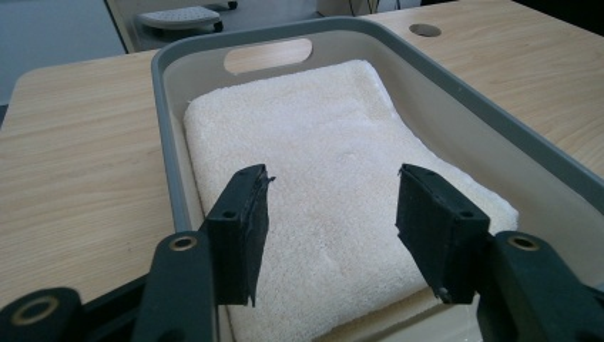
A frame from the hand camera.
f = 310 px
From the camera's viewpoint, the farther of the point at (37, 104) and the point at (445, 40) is the point at (445, 40).
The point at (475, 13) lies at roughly 531 millimeters from the camera.
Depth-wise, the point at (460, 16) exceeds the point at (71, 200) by 278 millimeters.
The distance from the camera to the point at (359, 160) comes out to 203 millimeters.
